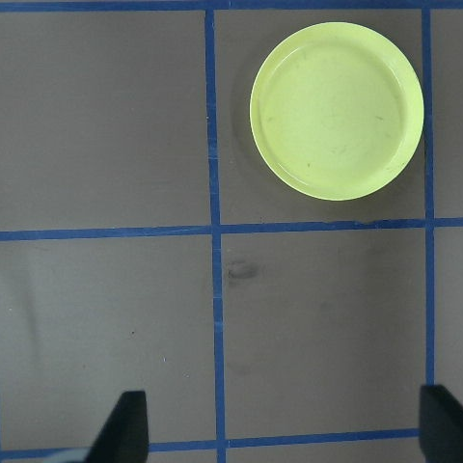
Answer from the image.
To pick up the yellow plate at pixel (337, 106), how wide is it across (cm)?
I'd put it at 18.5 centimeters.

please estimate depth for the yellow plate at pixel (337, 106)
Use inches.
That's 19.0 inches.

